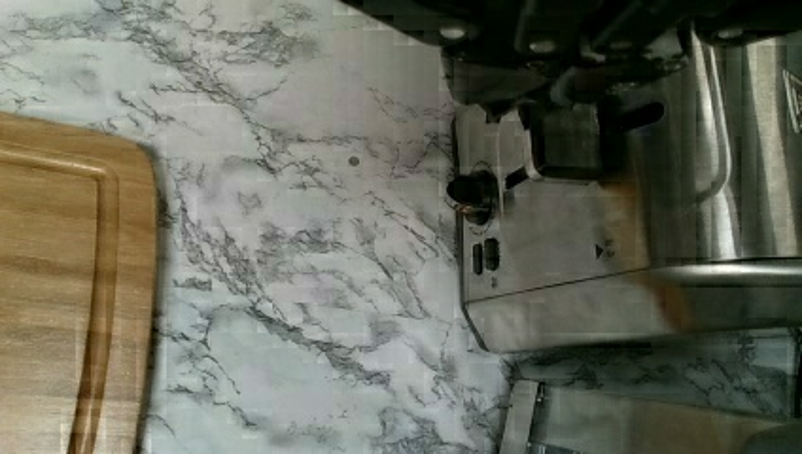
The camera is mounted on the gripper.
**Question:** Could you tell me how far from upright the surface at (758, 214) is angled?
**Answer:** 71°

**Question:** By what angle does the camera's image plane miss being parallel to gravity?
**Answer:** 69°

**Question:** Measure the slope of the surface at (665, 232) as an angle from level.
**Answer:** 59°

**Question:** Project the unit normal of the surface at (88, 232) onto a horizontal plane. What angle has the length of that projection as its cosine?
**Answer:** 87°

